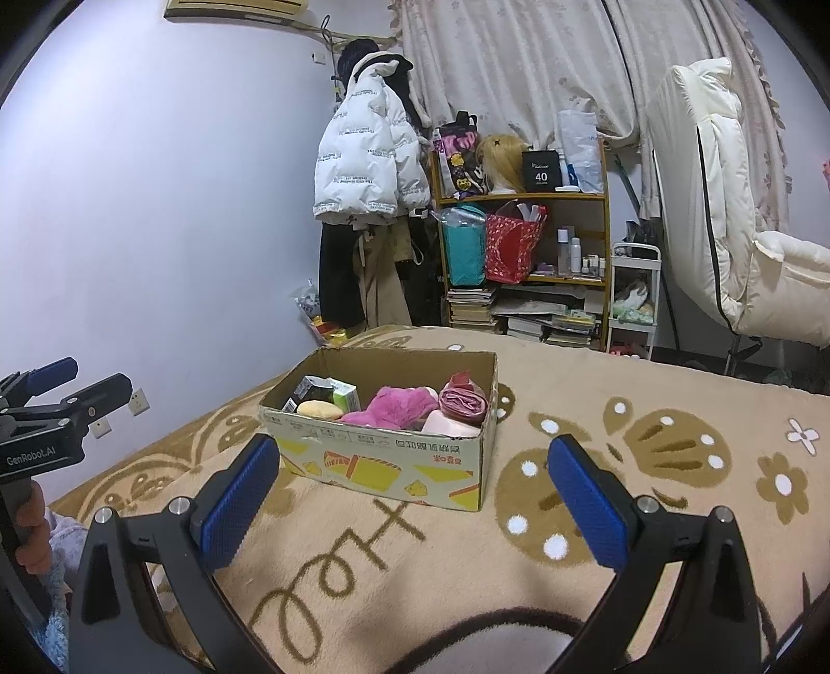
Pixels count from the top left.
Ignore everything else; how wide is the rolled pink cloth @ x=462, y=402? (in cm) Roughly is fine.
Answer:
Something like 5 cm.
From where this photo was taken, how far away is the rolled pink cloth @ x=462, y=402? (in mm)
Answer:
288 mm.
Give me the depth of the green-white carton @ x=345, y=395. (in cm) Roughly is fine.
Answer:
Maybe 37 cm.
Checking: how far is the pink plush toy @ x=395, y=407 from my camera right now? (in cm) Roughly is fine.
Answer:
The pink plush toy @ x=395, y=407 sits about 32 cm away.
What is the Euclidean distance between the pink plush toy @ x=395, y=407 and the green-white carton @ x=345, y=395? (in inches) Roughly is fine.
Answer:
approx 3 in
